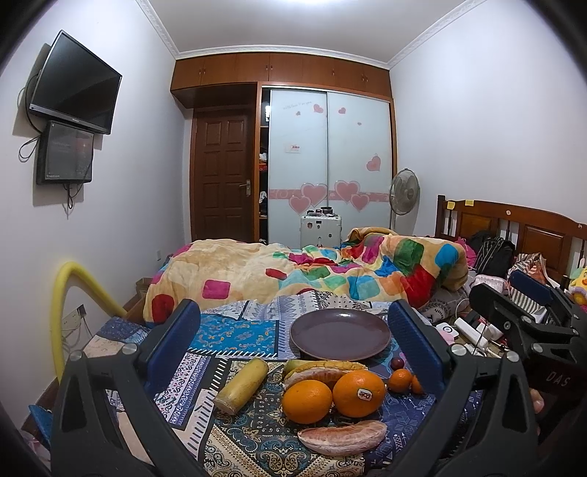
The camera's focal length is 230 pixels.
The point at (x=385, y=205) further away than the point at (x=447, y=285)? Yes or no? -> yes
The point at (x=324, y=419) further away than the point at (x=288, y=79)? Yes or no? -> no
The point at (x=295, y=97) further away than the point at (x=354, y=249)? Yes or no? -> yes
Would the point at (x=323, y=372) be more than 0.4 feet from the camera in this shot? Yes or no? -> yes
What is the true 3D distance from the point at (x=324, y=419) to the point at (x=385, y=205)? (in feet) Roughly is fine. -> ~8 feet
